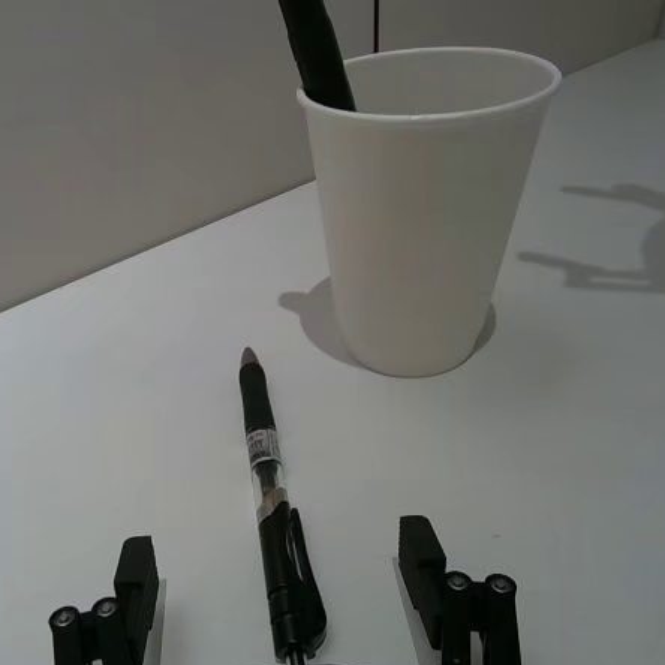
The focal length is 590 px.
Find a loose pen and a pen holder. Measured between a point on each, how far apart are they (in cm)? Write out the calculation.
Loose pen: at (267, 478), depth ≈ 20.8 cm
Pen holder: at (417, 223), depth ≈ 19.9 cm
Difference across the image ≈ 10.1 cm
Depth difference = 20.8 - 19.9 = 0.9 cm
Straight-line distance = √(difference across the image² + depth difference²) = √(10.1² + 0.9²) = 10.1 cm
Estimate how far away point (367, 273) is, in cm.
22.4
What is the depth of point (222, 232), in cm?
36.8
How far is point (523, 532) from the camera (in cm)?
19.1
